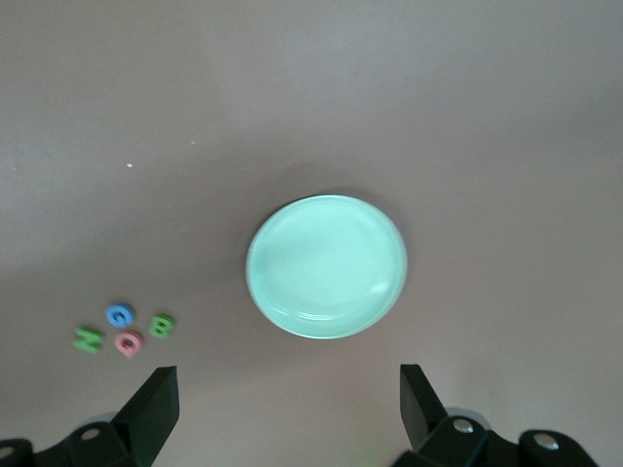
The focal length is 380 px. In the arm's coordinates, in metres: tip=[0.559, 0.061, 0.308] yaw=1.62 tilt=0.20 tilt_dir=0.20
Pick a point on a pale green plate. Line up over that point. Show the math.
Pale green plate: pixel (328, 266)
Where the gripper would land: (293, 206)
Offset right in the image ~ 0.043 m
Offset up in the image ~ -0.087 m
Image right, in the arm's axes = (cos(yaw), sin(yaw)) = (cos(1.62), sin(1.62)) = (-0.049, 0.999)
Image up, in the arm's axes = (-sin(yaw), cos(yaw)) = (-0.999, -0.049)
Move = offset right * image right + offset up * image up = 0.043 * (-0.049, 0.999) + (-0.087) * (-0.999, -0.049) = (0.085, 0.047) m
New position = tip + move = (0.559, 0.061) + (0.085, 0.047) = (0.644, 0.108) m
Distance to move = sqrt(0.085**2 + 0.047**2) = 0.097 m
Lined up before moving (within 0.02 m)? 0.097 >= 0.02, so no
